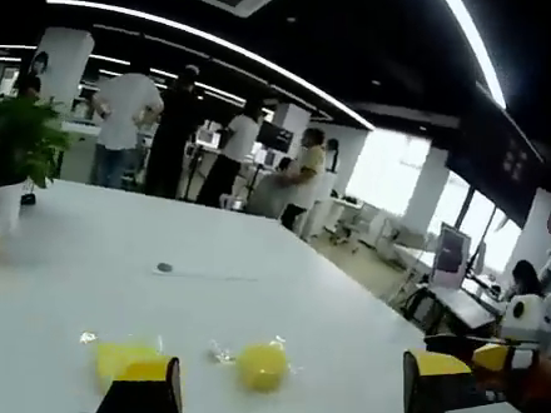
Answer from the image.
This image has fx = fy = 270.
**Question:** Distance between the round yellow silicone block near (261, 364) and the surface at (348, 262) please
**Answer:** 3.92 m

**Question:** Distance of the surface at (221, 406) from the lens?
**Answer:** 0.28 m

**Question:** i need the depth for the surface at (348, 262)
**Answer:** 4.02 m

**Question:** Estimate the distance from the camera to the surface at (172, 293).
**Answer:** 0.50 m

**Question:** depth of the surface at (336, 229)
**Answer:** 5.09 m

